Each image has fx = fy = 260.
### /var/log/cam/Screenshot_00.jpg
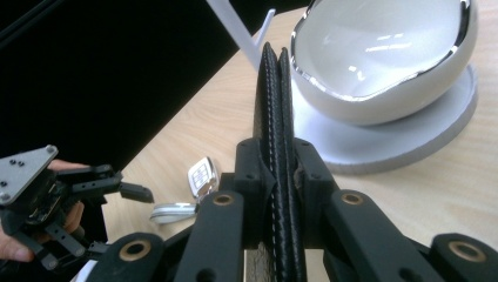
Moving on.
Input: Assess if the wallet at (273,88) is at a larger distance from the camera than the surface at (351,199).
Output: yep
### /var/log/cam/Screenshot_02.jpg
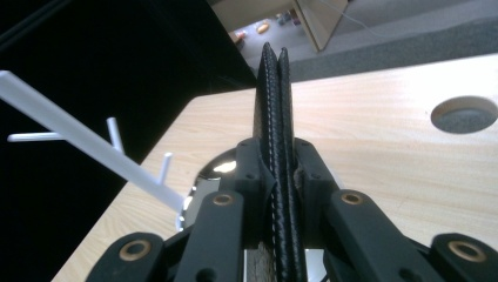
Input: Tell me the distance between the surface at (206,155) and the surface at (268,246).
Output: 38.8 cm
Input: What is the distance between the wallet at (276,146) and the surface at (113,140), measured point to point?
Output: 25.7 cm
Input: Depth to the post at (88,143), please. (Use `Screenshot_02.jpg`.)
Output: 24.9 cm
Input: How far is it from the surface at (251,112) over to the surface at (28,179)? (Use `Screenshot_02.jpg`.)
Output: 67.2 cm
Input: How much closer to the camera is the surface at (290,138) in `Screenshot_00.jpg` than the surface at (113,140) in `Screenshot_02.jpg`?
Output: 19.6 cm
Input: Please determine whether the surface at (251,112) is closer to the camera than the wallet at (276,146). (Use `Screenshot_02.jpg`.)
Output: nope
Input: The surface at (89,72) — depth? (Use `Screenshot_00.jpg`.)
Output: 62.6 cm
